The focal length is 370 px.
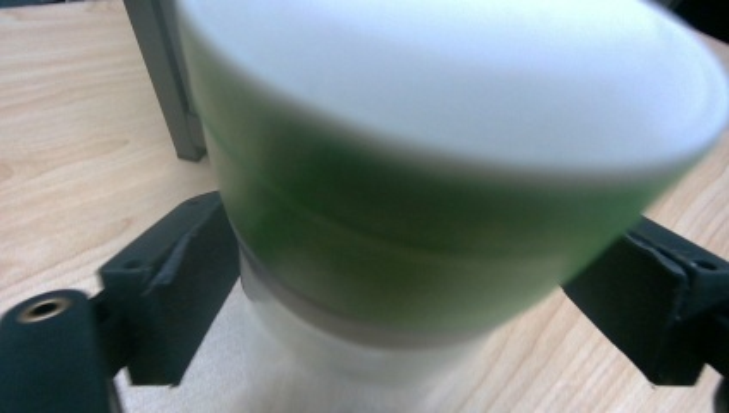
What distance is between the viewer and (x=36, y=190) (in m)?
0.177

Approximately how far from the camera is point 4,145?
0.188 m

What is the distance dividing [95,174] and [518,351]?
0.218 m

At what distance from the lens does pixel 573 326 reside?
0.567 ft

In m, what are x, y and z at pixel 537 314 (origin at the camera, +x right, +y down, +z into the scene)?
(0.081, 0.050, 0.174)

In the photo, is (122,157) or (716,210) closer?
(122,157)

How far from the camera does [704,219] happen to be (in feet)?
0.752

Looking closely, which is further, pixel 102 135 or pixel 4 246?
pixel 102 135

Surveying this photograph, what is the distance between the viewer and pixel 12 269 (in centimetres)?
15.7

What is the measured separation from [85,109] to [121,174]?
0.054 m

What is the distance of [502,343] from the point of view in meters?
0.165

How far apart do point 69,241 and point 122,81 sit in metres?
0.109

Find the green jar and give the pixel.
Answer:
(430, 191)

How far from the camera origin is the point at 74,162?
7.36 inches

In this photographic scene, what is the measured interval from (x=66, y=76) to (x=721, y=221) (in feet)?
1.338

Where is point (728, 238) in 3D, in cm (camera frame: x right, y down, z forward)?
(21.9, 1.9, 22.3)

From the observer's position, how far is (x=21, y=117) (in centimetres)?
19.7
